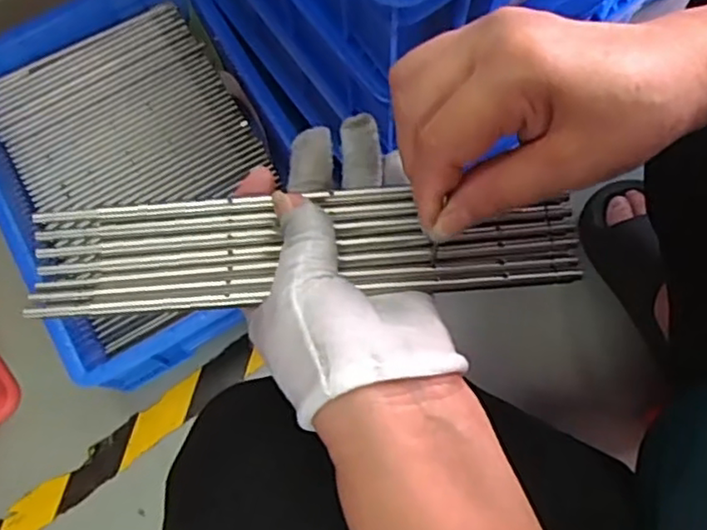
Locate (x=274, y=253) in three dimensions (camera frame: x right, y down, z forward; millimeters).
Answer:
(-37, -5, 306)

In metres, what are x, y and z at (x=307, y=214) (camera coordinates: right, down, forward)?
(-0.021, -0.022, 0.289)

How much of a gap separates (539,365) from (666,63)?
50.1cm

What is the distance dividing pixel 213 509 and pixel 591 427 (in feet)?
1.57

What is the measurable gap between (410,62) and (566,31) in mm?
67

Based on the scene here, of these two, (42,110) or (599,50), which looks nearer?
(599,50)

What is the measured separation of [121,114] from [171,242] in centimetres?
50.8

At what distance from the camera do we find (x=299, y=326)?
25.4cm

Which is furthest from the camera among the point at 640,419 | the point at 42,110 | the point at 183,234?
the point at 42,110

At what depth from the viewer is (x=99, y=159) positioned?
736mm

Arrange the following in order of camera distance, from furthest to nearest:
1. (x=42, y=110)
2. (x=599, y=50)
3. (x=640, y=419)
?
(x=42, y=110), (x=640, y=419), (x=599, y=50)

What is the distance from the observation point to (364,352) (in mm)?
247

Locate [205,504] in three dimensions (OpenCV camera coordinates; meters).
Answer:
(-0.073, 0.118, 0.320)

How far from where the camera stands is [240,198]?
1.002 feet

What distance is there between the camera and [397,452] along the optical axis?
0.24m

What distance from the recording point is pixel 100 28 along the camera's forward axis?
749 millimetres

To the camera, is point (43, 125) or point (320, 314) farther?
point (43, 125)

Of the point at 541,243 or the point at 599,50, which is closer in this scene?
the point at 599,50

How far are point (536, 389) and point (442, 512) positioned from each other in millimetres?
485

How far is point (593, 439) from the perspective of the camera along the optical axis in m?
0.67

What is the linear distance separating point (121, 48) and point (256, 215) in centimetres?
55.0

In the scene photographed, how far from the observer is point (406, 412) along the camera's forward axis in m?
0.25

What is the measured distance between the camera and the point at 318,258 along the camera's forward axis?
27.6cm
